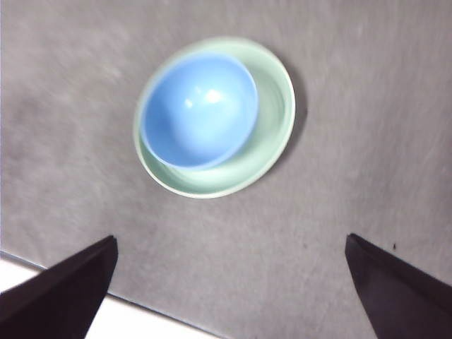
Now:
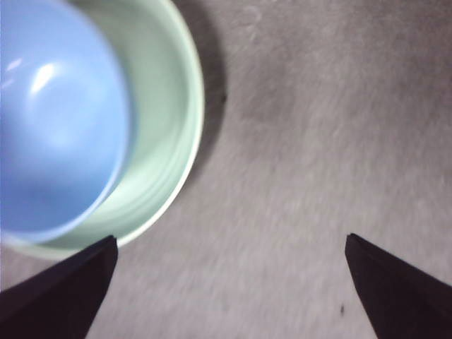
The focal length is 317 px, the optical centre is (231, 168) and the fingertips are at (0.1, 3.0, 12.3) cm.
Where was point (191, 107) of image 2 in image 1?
[286, 115]
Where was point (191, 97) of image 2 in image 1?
[287, 109]
